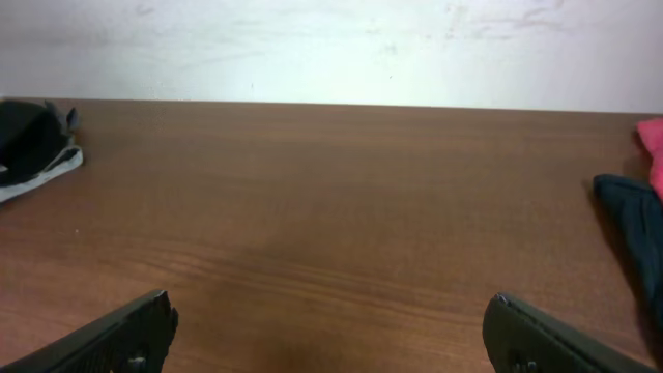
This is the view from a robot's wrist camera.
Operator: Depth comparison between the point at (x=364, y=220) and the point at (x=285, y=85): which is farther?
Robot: point at (x=285, y=85)
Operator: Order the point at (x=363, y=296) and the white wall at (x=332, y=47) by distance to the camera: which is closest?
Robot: point at (x=363, y=296)
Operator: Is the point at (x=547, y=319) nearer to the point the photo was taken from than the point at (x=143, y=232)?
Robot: Yes
